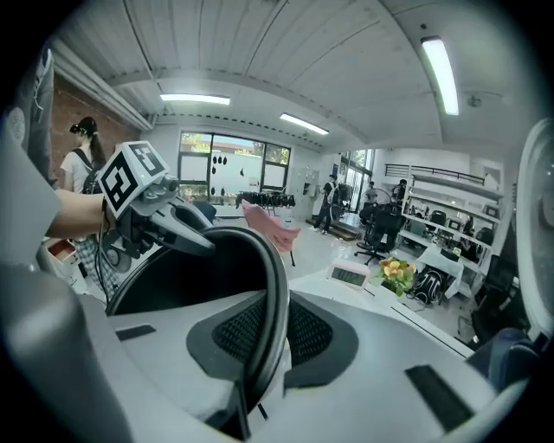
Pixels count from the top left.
Operator: Give the depth of point <286, 213> relative to the camera.
a: 81 feet
b: 44 feet
c: 13 feet
d: 24 feet
Robot: c
Operator: Check whether point <330, 131> lies at a greater depth than point <366, 280>.
a: Yes
b: No
Robot: a
Operator: Which has the larger distance to the camera, point <329, 227> or point <325, 189>?
a: point <329, 227>
b: point <325, 189>
Robot: a
Operator: Depth of point <196, 120> from the viewer?
a: 6 feet
b: 12 feet
c: 9 feet
d: 17 feet
Robot: c
